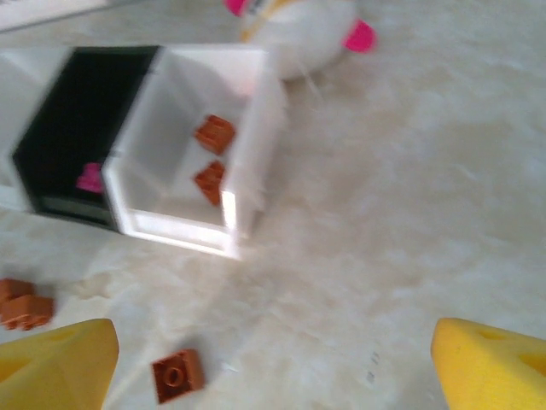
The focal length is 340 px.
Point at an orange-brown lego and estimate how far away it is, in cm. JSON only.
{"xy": [179, 376], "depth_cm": 25.8}
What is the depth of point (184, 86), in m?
0.345
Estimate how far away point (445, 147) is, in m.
0.296
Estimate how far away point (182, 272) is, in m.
0.315
